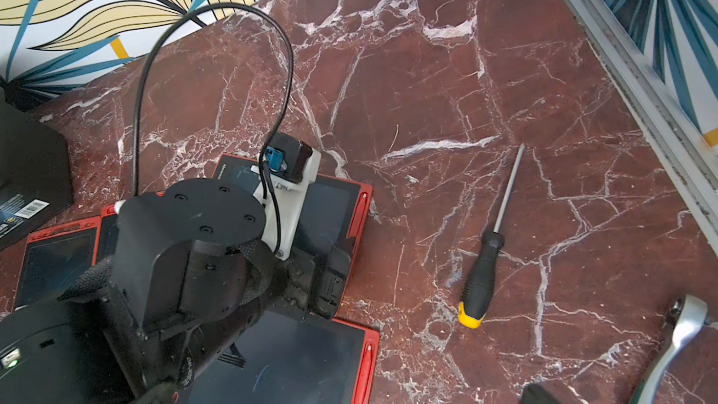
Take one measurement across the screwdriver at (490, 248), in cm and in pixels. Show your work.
Physical span ≈ 18.5 cm
Opposite edges: (467, 326), (522, 145)
Apparent span = √((522 - 467)² + (326 - 145)²) = 189 px
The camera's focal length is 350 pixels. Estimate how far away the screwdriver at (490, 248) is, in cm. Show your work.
Depth = focal length × physical span / apparent span = 350 × 18.5 / 189 = 34.3 cm
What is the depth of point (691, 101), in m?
0.364
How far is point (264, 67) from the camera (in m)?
0.511
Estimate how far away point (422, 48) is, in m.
0.443
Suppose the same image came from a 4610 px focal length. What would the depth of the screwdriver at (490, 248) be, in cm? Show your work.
Depth = focal length × physical span / apparent span = 4610 × 18.5 / 189 = 451.2 cm
